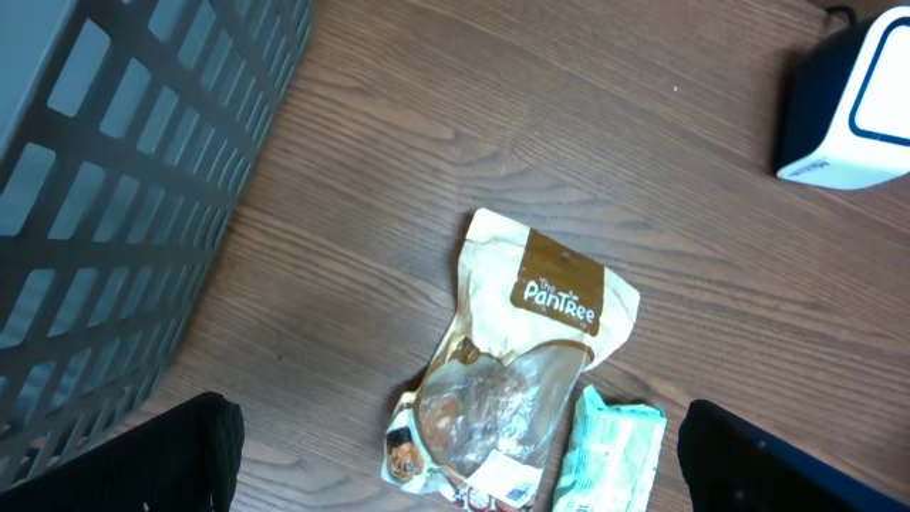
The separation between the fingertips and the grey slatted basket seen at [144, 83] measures 16.3 cm.
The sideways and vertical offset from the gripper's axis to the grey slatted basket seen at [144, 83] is 11.2 cm to the left and 5.6 cm up.
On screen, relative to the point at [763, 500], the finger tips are higher.
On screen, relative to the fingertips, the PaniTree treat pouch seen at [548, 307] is higher.
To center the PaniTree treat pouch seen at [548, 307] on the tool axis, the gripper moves 6.5 cm to the right and 10.6 cm down.
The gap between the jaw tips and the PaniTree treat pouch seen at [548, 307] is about 24.4 cm.
